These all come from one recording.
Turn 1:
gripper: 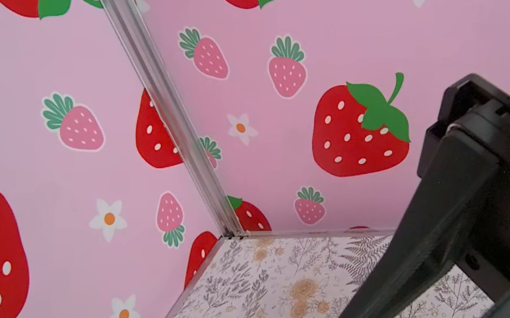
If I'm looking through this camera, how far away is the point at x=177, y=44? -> ~73.8 cm.
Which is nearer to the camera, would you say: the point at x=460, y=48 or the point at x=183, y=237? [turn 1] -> The point at x=460, y=48.
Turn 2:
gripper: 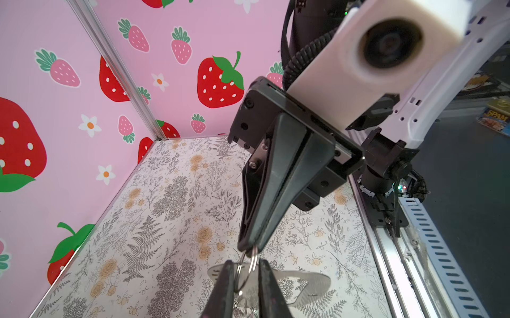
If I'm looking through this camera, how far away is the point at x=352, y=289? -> ~32.4 cm.
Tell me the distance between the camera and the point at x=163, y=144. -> ~74.3 cm.
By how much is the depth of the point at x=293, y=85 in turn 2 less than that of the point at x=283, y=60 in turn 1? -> 52.2 cm.
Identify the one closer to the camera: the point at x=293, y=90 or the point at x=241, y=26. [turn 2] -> The point at x=293, y=90.
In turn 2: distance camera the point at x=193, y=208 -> ~50.4 cm.
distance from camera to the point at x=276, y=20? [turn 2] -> ~48.5 cm.
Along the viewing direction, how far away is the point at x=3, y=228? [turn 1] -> ~57.8 cm.
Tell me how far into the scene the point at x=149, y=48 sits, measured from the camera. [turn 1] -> ~75.6 cm.
